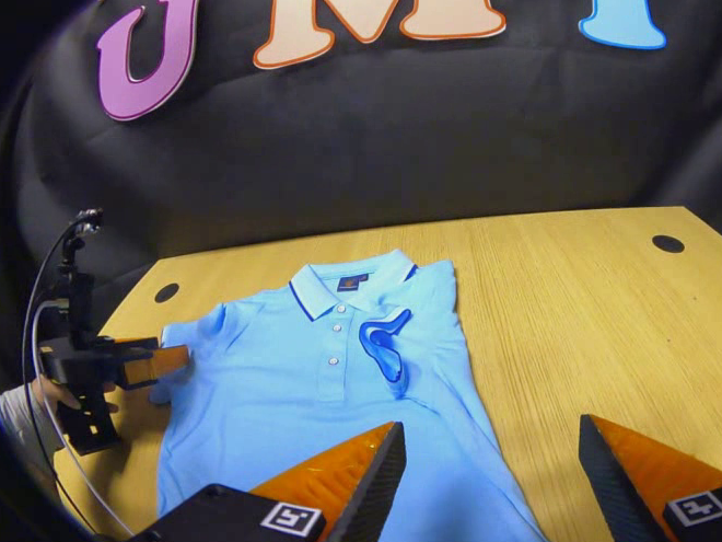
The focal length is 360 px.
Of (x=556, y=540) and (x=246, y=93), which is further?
(x=246, y=93)

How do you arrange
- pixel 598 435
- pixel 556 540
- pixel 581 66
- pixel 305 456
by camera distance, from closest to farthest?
pixel 598 435, pixel 556 540, pixel 305 456, pixel 581 66

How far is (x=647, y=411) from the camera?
0.665ft

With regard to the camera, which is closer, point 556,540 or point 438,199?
point 556,540

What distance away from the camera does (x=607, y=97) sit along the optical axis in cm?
38.2

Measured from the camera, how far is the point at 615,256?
0.389 m

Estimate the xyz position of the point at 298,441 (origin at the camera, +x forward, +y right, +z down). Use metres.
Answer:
(0.268, -0.067, 0.161)

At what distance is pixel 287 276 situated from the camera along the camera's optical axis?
0.537 m

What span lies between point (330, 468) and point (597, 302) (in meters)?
0.364

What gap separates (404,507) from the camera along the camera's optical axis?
0.200 meters

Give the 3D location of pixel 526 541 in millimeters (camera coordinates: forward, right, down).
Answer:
(147, 84, 207)

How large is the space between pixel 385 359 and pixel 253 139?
0.438m

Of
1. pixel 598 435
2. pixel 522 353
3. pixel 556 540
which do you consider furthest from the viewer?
pixel 522 353

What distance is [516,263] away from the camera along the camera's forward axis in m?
0.436

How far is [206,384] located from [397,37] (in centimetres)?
55.0

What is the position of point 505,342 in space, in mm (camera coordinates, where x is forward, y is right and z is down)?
(328, 145, 84)

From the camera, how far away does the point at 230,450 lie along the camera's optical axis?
0.890ft

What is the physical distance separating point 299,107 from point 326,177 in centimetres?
13.7

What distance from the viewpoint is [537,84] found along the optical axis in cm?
40.0

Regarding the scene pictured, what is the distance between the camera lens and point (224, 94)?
1.539 ft

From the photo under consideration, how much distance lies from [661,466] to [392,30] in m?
0.563

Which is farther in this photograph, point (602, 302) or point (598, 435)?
point (602, 302)

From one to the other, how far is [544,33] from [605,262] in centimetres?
40.4
